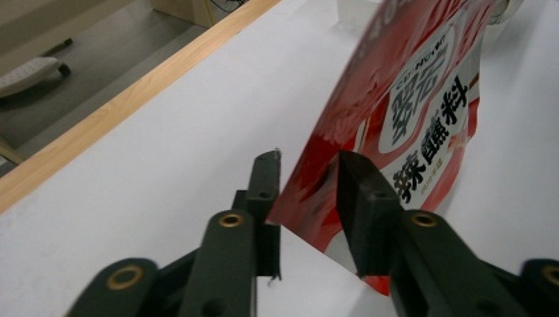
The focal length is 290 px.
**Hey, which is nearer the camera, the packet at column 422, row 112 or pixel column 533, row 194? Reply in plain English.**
Of the two, the packet at column 422, row 112 and pixel column 533, row 194, the one nearest the camera is the packet at column 422, row 112.

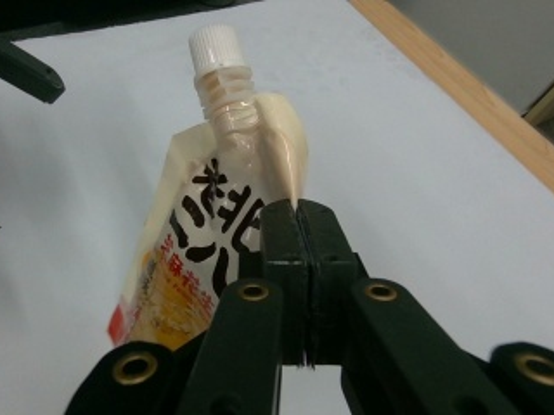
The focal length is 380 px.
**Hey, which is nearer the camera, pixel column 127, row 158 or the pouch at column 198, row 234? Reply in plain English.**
Of the two, pixel column 127, row 158 and the pouch at column 198, row 234, the one nearest the camera is the pouch at column 198, row 234.

